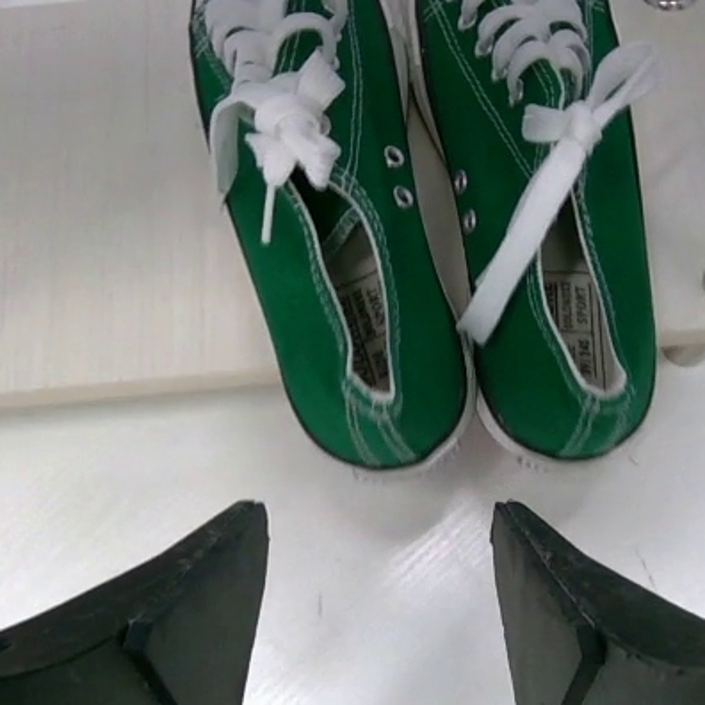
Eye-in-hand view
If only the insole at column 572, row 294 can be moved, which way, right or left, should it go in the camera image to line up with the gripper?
left

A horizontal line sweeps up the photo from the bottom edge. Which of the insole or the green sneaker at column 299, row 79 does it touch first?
the insole

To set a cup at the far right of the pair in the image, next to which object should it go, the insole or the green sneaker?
the insole

